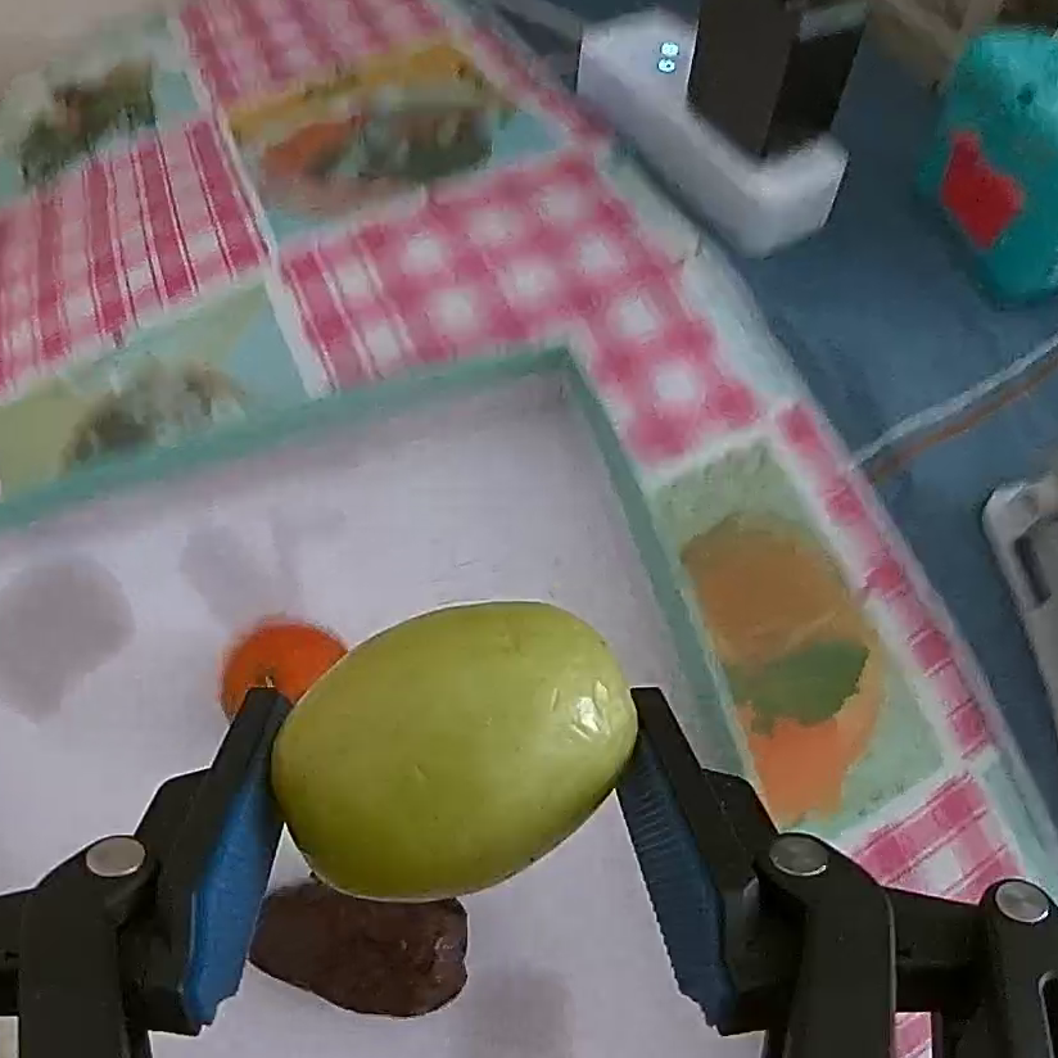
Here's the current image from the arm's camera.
gripper aperture needed for the green fruit in centimetres? -> Something like 4.9 centimetres.
What distance is the power strip from the camera at in centimetres? -> Roughly 27.4 centimetres from the viewpoint.
